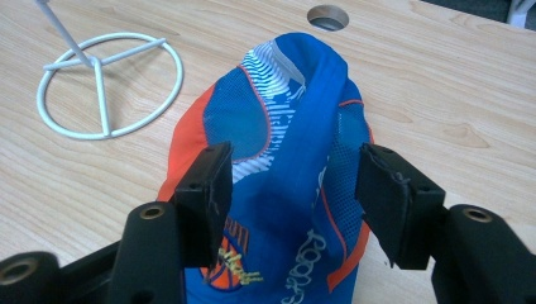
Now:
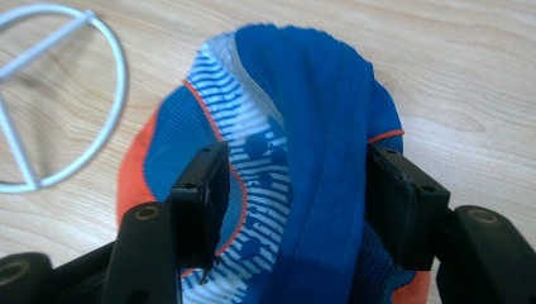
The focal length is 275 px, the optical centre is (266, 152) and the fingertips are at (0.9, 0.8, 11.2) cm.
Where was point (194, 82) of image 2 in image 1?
[245, 66]
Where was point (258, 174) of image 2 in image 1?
[280, 115]
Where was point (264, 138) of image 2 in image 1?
[285, 96]
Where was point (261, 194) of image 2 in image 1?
[280, 129]
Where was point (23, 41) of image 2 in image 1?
[110, 51]
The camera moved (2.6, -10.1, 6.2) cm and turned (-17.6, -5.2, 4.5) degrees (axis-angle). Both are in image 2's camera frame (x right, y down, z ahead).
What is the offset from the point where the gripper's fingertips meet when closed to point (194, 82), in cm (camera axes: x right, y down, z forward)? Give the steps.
In image 1: (245, 66)
Lens distortion: small
Corrected for the turn = (245, 66) rotated by (17.6, 5.2, -4.5) degrees = (257, -38)
Parallax in y = -38 - 82 = -120 px
Pixels from centre = -38 - 152 = -190 px
Depth = (focal length × move down - pixels from centre × move ahead) / parallax = (275 × (-10.1) - (-190) × 6.2) / (-120) = (-2777.5 - (-1178)) / (-120) = -1599.5 / (-120) = 13.3 cm
Right of the camera = (x - centre x) × depth / focal length = (194 - 266) × 13.3 / 275 = -3.5 cm
Down from the camera = (y - centre y) × depth / focal length = (82 - 152) × 13.3 / 275 = -3.4 cm
From the fingertips = (right, down, depth) - fingertips = (-3.5, -3.4, 13.3) - (0.9, 0.8, 11.2) = (-4.4, -4.2, 2.1) cm
Would closing now pinch that exact spot? no
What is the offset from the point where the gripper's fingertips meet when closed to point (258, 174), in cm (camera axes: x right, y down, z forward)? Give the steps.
In image 1: (280, 115)
Lens distortion: small
Corrected for the turn = (280, 115) rotated by (17.6, 5.2, -4.5) degrees = (301, 19)
Parallax in y = 19 - 174 = -155 px
Pixels from centre = 19 - 152 = -133 px
Depth = (focal length × move down - pixels from centre × move ahead) / parallax = (275 × (-10.1) - (-133) × 6.2) / (-155) = (-2777.5 - (-824.6)) / (-155) = -1952.9 / (-155) = 12.6 cm
Right of the camera = (x - centre x) × depth / focal length = (258 - 266) × 12.6 / 275 = -0.4 cm
Down from the camera = (y - centre y) × depth / focal length = (174 - 152) × 12.6 / 275 = 1.0 cm
From the fingertips = (right, down, depth) - fingertips = (-0.4, 1.0, 12.6) - (0.9, 0.8, 11.2) = (-1.3, 0.2, 1.4) cm
Would closing now pinch that exact spot? maybe
